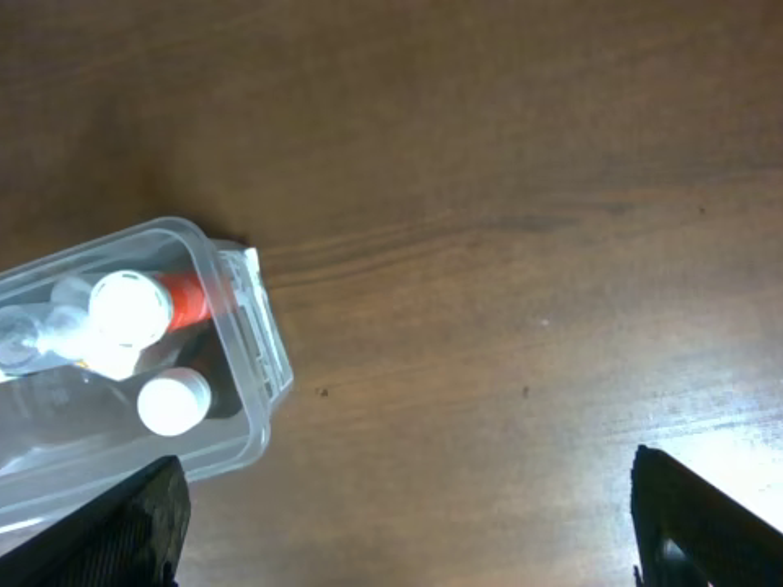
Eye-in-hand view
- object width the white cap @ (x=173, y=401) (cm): 3.5
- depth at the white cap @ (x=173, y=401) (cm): 25.3
